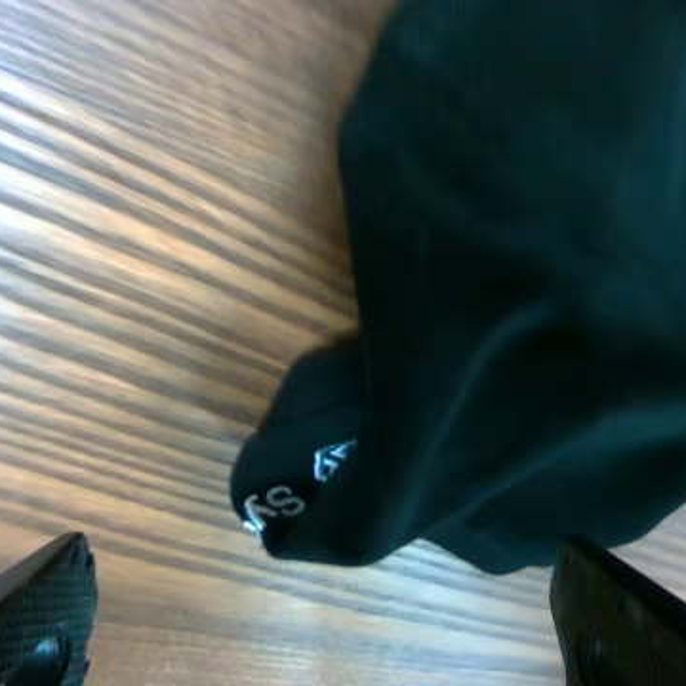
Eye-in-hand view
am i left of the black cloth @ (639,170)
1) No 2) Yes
2
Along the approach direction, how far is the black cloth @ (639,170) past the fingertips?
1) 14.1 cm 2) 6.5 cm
2
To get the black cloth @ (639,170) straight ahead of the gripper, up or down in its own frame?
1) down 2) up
2
